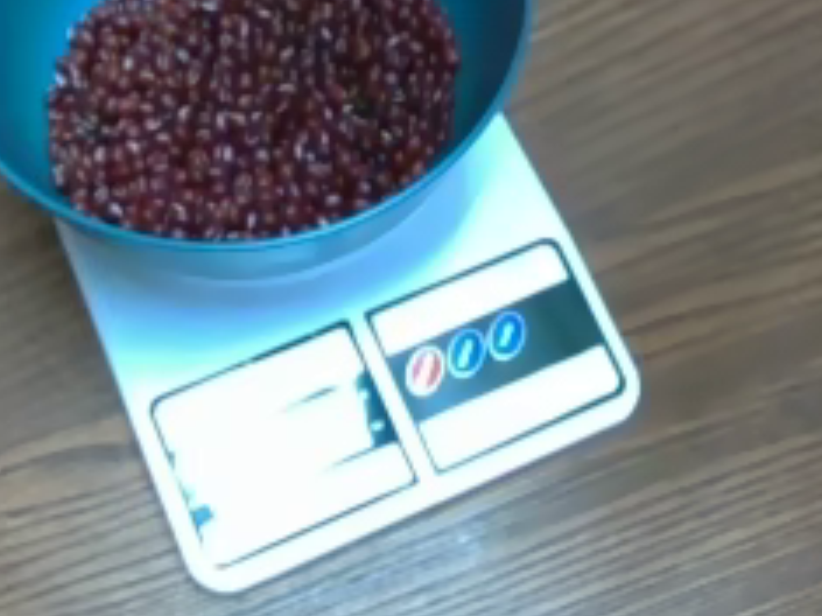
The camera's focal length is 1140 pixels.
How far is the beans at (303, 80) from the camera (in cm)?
36.0
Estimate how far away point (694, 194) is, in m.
0.40
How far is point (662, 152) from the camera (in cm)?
40.8
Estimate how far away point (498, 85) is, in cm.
31.0
